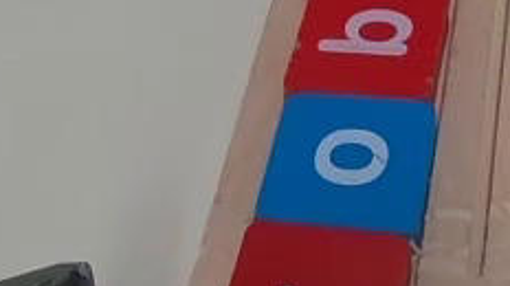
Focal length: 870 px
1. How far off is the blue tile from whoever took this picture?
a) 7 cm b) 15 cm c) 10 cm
b)
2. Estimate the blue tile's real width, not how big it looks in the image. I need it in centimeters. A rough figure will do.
3 cm
